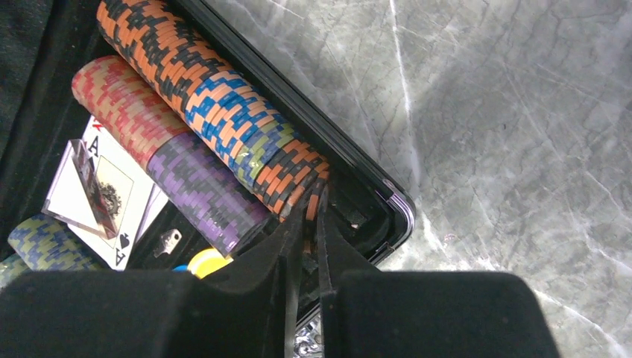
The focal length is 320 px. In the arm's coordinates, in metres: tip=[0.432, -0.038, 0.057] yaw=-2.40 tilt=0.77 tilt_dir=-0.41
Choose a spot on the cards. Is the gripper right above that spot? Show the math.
Cards: at (112, 186)
Spot straight below the gripper: (336, 199)
Gap right in the picture ≈ -0.153 m
Gap up in the picture ≈ 0.000 m
Picture right, in the arm's axes = (cos(yaw), sin(yaw)) = (cos(-2.40), sin(-2.40)) = (-0.737, -0.675)
Picture up, in the arm's axes = (-sin(yaw), cos(yaw)) = (0.675, -0.737)
Move = gap right * picture right + gap up * picture up = -0.153 * (-0.737, -0.675) + 0.000 * (0.675, -0.737) = (0.113, 0.103) m
Target = tip + move = (0.432, -0.038) + (0.113, 0.103) = (0.545, 0.065) m
Distance to move = sqrt(0.113^2 + 0.103^2) = 0.153 m
Lined up (within 0.02 m)? 0.153 >= 0.02, so no
